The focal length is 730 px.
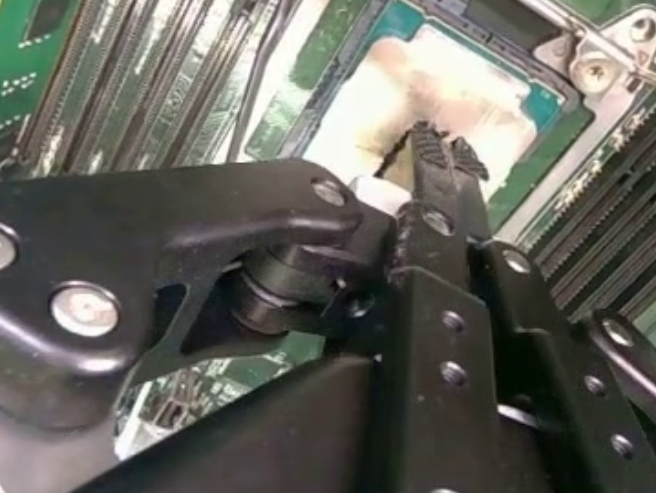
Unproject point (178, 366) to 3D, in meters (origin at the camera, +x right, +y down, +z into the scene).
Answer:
(-0.021, 0.017, 0.104)

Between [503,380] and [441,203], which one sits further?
[441,203]

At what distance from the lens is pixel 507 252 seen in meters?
0.129

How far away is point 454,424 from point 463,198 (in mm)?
73

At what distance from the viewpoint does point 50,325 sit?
0.220ft

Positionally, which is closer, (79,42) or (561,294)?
(79,42)

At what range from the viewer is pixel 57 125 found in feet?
0.558

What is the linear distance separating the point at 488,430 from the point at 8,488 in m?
0.045

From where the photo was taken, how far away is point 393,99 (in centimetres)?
15.7

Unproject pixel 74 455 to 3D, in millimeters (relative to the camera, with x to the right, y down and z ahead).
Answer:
(-23, 19, 67)

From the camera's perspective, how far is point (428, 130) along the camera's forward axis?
158mm

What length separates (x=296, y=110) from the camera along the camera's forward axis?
0.166 m

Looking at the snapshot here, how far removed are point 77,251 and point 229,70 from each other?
9.3 cm

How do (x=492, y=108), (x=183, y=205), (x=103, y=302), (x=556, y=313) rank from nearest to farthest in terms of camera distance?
(x=103, y=302), (x=183, y=205), (x=556, y=313), (x=492, y=108)

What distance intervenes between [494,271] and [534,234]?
0.228 ft

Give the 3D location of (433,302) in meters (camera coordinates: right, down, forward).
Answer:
(0.014, 0.007, 0.093)

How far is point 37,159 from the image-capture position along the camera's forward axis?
17.5cm

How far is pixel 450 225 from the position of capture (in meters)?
0.126

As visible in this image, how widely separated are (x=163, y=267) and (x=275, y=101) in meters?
0.087

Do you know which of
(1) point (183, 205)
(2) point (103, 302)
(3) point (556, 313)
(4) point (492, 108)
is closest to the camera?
(2) point (103, 302)

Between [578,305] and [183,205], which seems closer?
[183,205]

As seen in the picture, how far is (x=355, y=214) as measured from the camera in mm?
113
